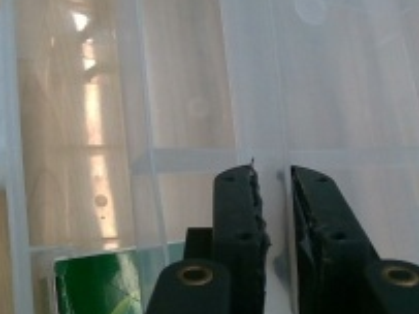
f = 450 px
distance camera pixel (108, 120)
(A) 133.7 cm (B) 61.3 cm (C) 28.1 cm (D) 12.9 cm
C
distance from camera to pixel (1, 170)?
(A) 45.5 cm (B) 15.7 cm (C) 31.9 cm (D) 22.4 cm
B
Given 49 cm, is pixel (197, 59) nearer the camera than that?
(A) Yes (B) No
A
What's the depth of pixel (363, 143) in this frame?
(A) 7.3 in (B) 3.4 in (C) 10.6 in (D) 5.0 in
A
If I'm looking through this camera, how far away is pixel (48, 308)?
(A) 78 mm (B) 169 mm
B
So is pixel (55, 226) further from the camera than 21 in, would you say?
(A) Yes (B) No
B
